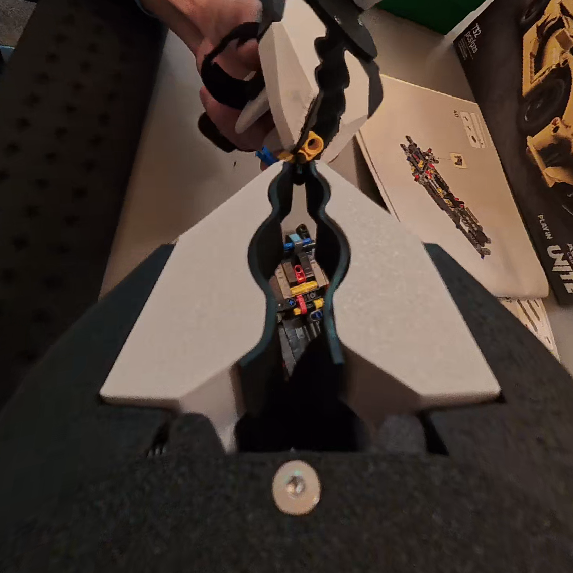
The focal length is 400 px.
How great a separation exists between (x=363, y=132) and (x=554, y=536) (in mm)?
412

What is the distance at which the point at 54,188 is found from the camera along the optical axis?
0.888 feet

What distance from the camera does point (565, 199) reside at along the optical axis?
0.420 m

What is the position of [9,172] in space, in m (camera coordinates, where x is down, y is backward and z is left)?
(-0.077, -0.263, 0.181)

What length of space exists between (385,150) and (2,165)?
0.337 m

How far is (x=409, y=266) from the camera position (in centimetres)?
8.9

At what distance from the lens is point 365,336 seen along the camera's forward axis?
76 millimetres

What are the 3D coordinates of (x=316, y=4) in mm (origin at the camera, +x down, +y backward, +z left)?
(-152, -191, -16)

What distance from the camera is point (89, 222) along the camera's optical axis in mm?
276

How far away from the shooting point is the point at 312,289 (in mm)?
337

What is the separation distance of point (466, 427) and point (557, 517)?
0.044 feet

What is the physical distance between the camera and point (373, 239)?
3.76 inches

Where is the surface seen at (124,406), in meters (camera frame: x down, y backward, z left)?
(0.017, -0.069, 0.025)

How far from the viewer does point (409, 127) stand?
439mm

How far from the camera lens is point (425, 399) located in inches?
2.64
